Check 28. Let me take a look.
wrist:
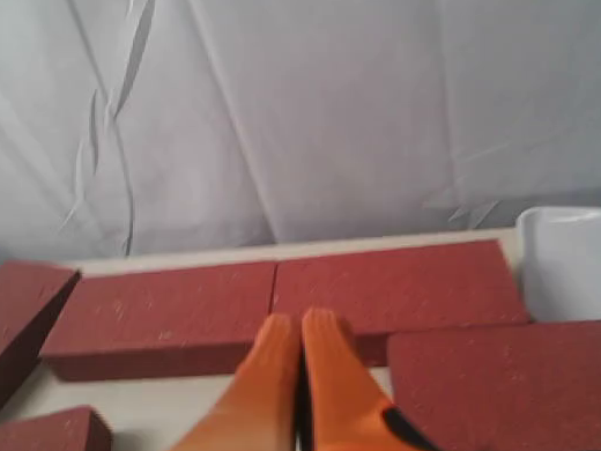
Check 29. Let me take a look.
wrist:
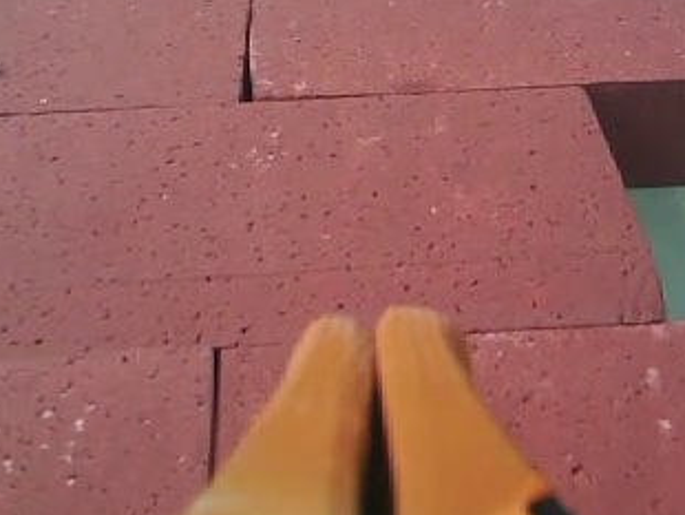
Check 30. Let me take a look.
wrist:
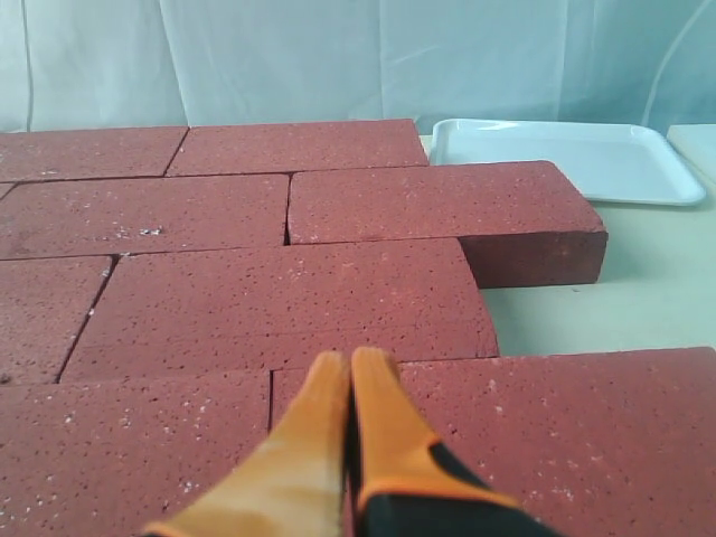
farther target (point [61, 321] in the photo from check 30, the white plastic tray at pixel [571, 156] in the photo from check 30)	The white plastic tray at pixel [571, 156] in the photo from check 30
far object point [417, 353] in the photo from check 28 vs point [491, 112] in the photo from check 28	Point [491, 112] in the photo from check 28
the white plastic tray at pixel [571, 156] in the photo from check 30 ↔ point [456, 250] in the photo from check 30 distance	317 mm
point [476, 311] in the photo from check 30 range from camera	333 mm
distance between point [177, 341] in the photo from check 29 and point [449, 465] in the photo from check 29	226 mm
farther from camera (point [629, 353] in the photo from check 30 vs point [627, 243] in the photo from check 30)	Point [627, 243] in the photo from check 30
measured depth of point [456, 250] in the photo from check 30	387 mm
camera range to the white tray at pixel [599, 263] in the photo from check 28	606 mm
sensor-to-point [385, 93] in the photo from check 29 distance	395 mm
